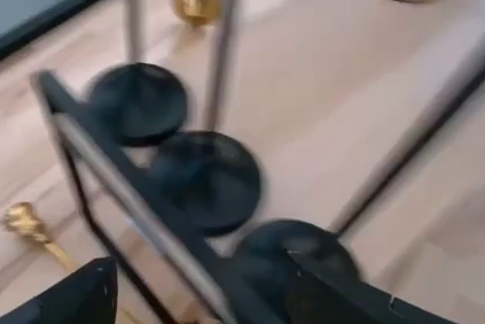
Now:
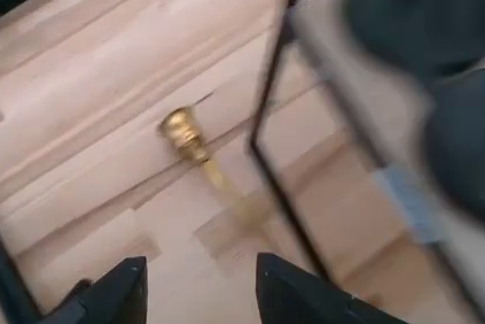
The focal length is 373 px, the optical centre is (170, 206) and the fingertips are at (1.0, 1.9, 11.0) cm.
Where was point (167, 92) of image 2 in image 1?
[13, 194]
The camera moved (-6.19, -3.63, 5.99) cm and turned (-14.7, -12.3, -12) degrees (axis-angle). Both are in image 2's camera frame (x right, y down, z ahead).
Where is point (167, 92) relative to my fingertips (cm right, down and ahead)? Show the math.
Match in image 1: (13, 194)
Lens distortion: small
With the camera's turn undone = (13, 194) rotated by (14.7, 12.3, 12) degrees = (111, 75)
Shift in x = 111 - 167 = -56 px
Pixels from centre = 111 - 170 = -59 px
Depth = (focal length × move right - pixels from centre × move ahead) / shift = (373 × (-6.19) - (-59) × 5.99) / (-56) = (-2308.87 - (-353.41)) / (-56) = -1955.46 / (-56) = 34.9 cm
Right of the camera = (x - centre x) × depth / focal length = (167 - 170) × 34.9 / 373 = -0.3 cm
Down from the camera = (y - centre y) × depth / focal length = (92 - 206) × 34.9 / 373 = -10.7 cm
Offset = (right, down, depth) - fingertips = (-0.3, -10.7, 34.9) - (1.0, 1.9, 11.0) = (-1.3, -12.6, 23.9) cm
Between the fingers? no
